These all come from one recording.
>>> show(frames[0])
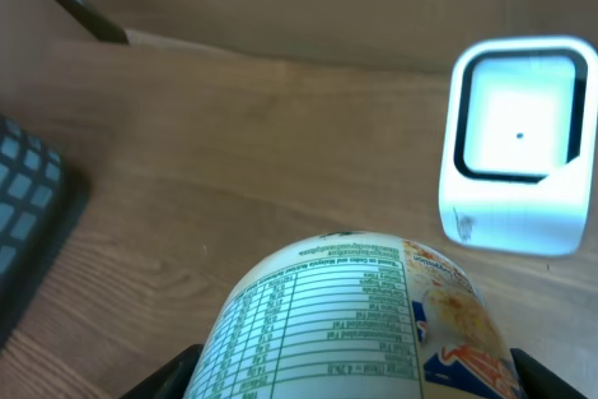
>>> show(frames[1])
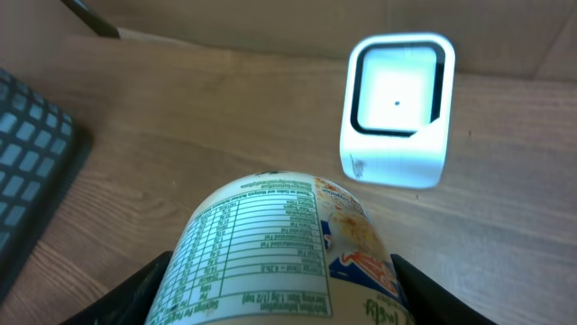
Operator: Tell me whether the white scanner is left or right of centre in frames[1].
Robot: Right.
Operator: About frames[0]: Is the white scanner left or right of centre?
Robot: Right.
